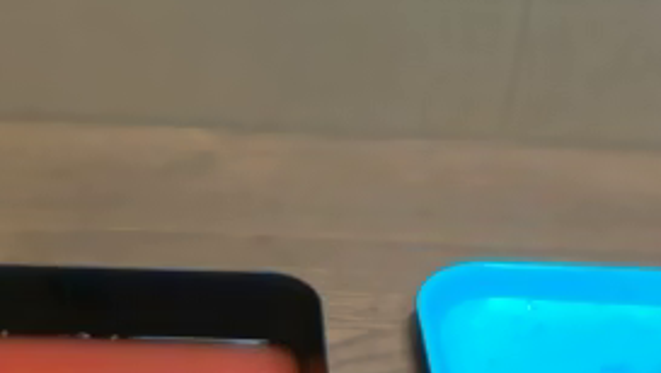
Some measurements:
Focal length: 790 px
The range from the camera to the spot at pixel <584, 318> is 41.7 cm.
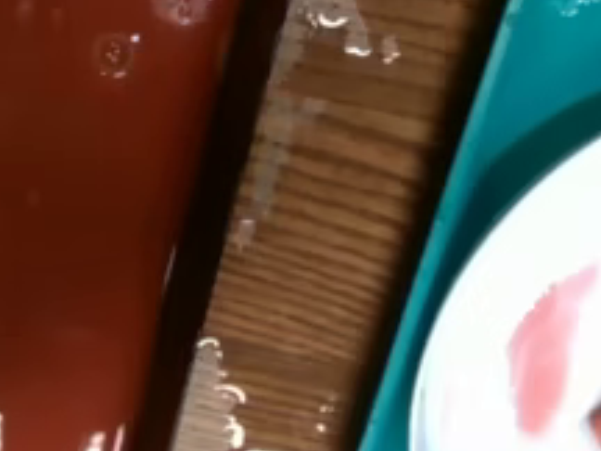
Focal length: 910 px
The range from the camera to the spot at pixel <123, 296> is 24.0 cm.
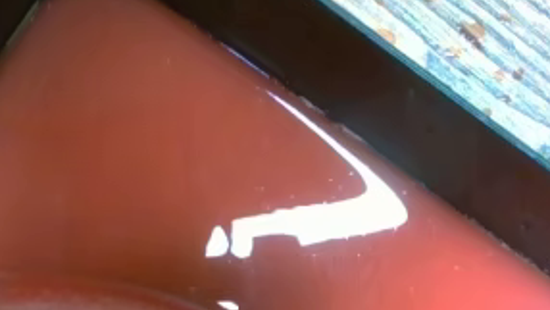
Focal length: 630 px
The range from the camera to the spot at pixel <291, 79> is 13.4 cm.
